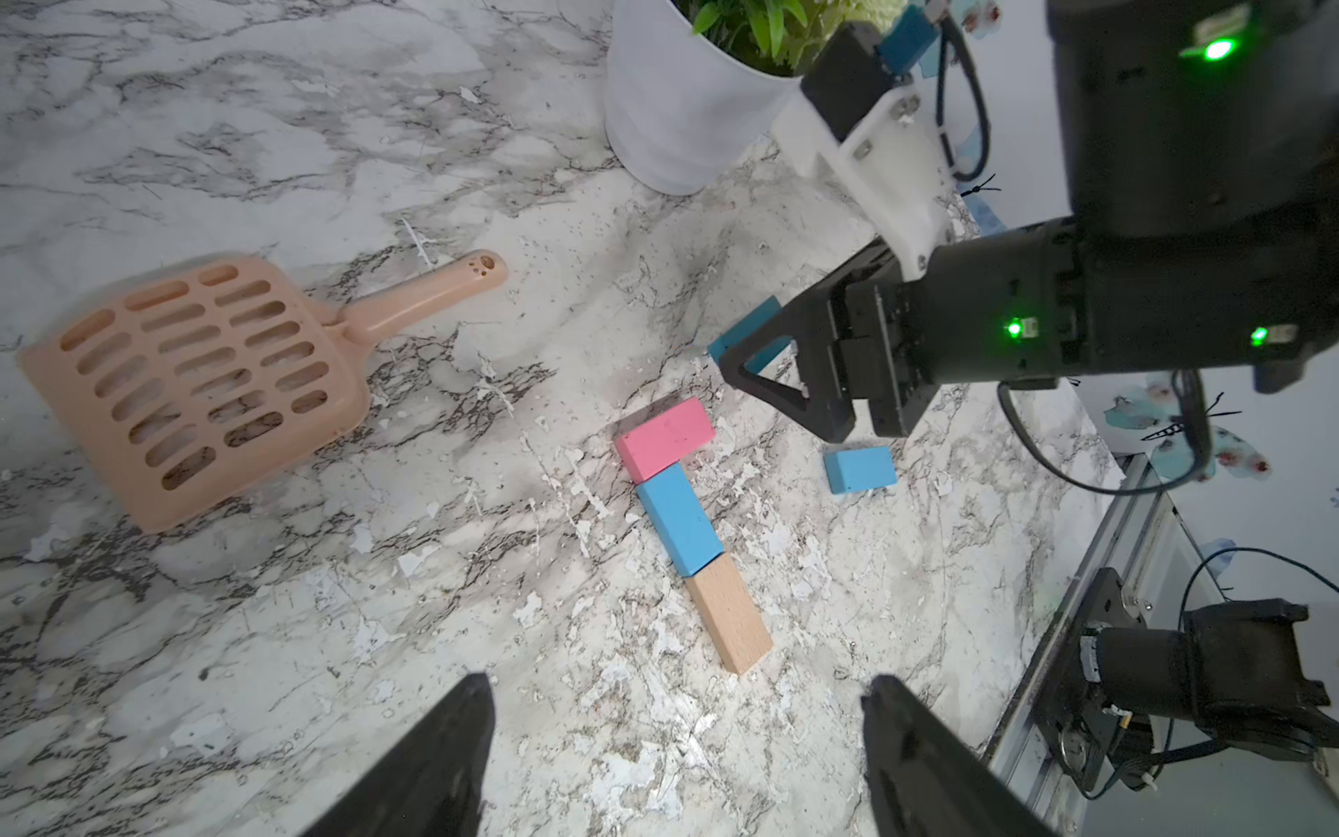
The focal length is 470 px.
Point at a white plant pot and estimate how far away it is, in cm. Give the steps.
Pixel: (690, 106)
Opposite edges: (607, 61), (746, 146)
Span in pixels = sqrt((746 - 607)^2 + (146 - 61)^2) = 163 px
True span: about 10.3 cm
Distance = focal length * true span / span in pixels = 470 * 10.3 / 163 = 29.7 cm
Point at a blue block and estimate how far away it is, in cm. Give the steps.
Pixel: (667, 495)
Opposite edges: (656, 475), (704, 566)
Span in pixels = sqrt((704 - 656)^2 + (566 - 475)^2) = 103 px
True span: about 5.8 cm
Distance = focal length * true span / span in pixels = 470 * 5.8 / 103 = 26.5 cm
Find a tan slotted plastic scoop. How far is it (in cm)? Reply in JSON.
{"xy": [206, 379], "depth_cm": 19.5}
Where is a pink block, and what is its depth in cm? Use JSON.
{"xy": [653, 446], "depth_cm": 28.4}
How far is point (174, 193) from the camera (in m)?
0.227
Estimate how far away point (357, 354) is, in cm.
24.0
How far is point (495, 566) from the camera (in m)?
0.244
